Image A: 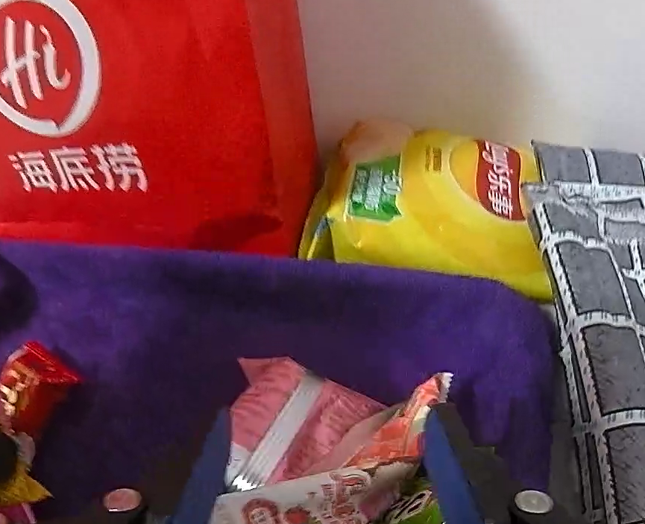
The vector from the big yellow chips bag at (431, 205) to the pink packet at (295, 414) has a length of fourteen centimetres.
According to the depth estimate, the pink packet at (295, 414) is sixteen centimetres from the camera.
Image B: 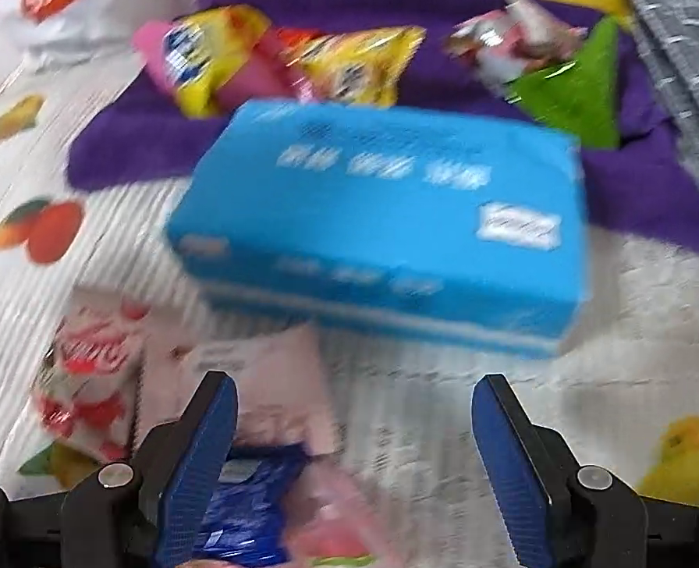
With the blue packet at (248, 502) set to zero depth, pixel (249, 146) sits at five centimetres.
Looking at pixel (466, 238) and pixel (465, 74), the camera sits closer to pixel (466, 238).
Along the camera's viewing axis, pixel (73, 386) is eighteen centimetres out.
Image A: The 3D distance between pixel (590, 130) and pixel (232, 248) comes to twenty-five centimetres.
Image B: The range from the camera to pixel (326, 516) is fourteen centimetres.
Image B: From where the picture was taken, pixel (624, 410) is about seventeen centimetres away.
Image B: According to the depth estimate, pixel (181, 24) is twenty-four centimetres from the camera.
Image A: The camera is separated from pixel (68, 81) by seventeen centimetres.
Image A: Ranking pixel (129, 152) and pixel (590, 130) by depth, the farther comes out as pixel (590, 130).
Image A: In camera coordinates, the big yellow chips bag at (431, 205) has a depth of twenty-four centimetres.
